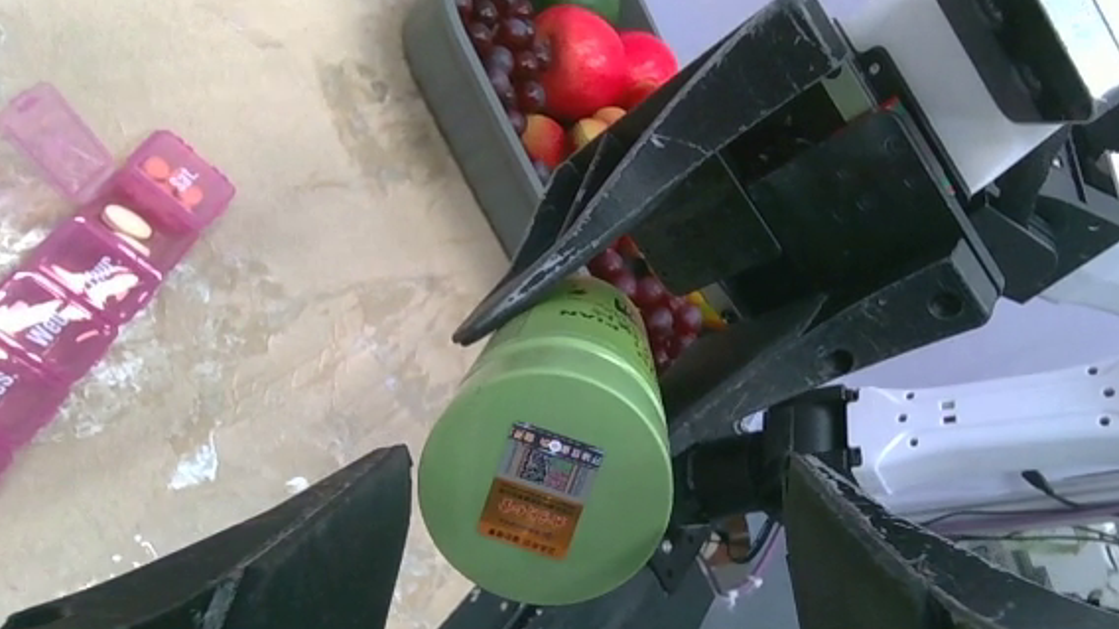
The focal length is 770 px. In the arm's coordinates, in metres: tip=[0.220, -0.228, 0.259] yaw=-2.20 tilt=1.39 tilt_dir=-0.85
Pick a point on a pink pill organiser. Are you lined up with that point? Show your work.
Pink pill organiser: pixel (60, 308)
Where the gripper would land if lowered vertically: (592, 460)
Offset right in the image ≈ -0.045 m
Offset up in the image ≈ 0.087 m
Image right, in the arm's axes = (cos(yaw), sin(yaw)) = (cos(-2.20), sin(-2.20)) = (-0.589, -0.808)
Image up, in the arm's axes = (-sin(yaw), cos(yaw)) = (0.808, -0.589)
Move = offset right × image right + offset up × image up = -0.045 × (-0.589, -0.808) + 0.087 × (0.808, -0.589) = (0.097, -0.015) m
Goal = tip + move = (0.220, -0.228) + (0.097, -0.015) = (0.317, -0.243) m
Distance to move = √(0.097² + (-0.015)²) = 0.098 m
Lined up (within 0.02 m)? 0.098 ≥ 0.02, so no
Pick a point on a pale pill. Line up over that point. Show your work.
Pale pill: pixel (117, 217)
Where the gripper would land if lowered vertically: (592, 460)
Offset right in the image ≈ -0.036 m
Offset up in the image ≈ 0.135 m
Image right, in the arm's axes = (cos(yaw), sin(yaw)) = (cos(-2.20), sin(-2.20)) = (-0.589, -0.808)
Image up, in the arm's axes = (-sin(yaw), cos(yaw)) = (0.808, -0.589)
Move = offset right × image right + offset up × image up = -0.036 × (-0.589, -0.808) + 0.135 × (0.808, -0.589) = (0.130, -0.050) m
Goal = tip + move = (0.220, -0.228) + (0.130, -0.050) = (0.350, -0.278) m
Distance to move = √(0.130² + (-0.050)²) = 0.139 m
Already lined up (within 0.02 m)? 0.139 ≥ 0.02, so no
